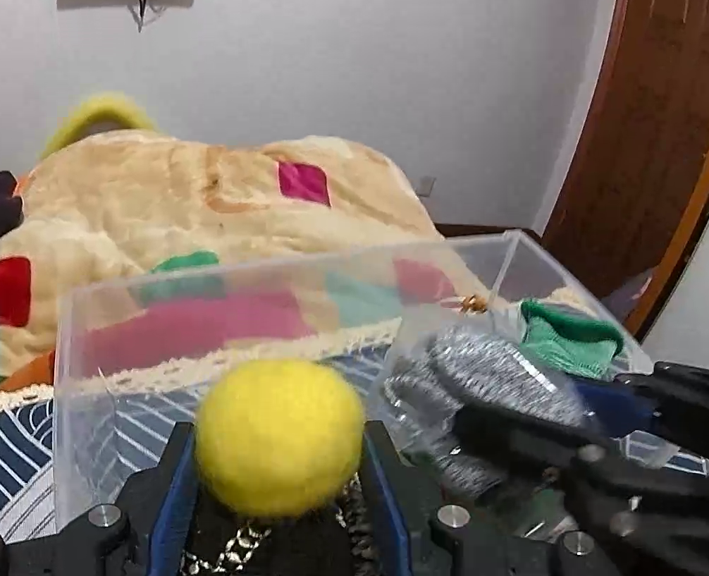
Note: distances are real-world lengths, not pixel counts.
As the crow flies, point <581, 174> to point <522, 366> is 2.322 m.
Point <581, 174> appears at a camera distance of 2.039 m.
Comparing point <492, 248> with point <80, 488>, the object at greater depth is point <492, 248>.
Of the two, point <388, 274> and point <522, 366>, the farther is point <388, 274>.
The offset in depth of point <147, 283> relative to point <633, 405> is 0.047 m.
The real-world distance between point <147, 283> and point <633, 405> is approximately 0.192 m.
